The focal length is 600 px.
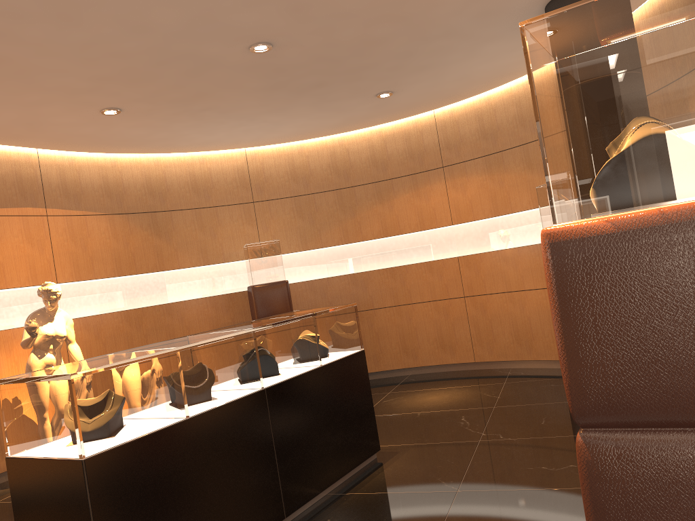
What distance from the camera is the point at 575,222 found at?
4.61 feet

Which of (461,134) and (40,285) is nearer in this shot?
(40,285)

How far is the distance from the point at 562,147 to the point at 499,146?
5.94 m

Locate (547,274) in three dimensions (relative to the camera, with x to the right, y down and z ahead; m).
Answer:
(0.48, 0.03, 1.44)

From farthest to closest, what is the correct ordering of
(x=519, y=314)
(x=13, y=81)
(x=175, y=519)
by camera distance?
(x=519, y=314)
(x=13, y=81)
(x=175, y=519)

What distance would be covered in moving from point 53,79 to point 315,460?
138 inches

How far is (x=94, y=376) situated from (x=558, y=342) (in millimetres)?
2102

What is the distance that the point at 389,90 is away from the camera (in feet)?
21.0

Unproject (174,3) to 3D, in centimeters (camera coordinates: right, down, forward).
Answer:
(-108, -162, 377)

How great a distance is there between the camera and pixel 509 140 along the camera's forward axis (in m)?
7.02

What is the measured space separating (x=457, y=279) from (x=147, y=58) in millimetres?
4571

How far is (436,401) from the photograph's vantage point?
20.5ft

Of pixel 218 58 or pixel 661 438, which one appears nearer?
pixel 661 438

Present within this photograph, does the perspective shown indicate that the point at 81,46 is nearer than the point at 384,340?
Yes

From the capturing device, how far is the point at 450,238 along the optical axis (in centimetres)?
763

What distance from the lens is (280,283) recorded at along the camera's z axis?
720 centimetres

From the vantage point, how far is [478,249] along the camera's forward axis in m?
7.43

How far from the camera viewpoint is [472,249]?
7.49 metres

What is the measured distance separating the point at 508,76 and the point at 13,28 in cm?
481

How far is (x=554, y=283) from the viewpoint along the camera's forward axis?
4.68 ft

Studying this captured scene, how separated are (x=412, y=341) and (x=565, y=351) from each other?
655 cm

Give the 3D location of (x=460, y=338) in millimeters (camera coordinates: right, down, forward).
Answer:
(1435, 987, 7644)

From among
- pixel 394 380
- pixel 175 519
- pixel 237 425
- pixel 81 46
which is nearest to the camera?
pixel 175 519
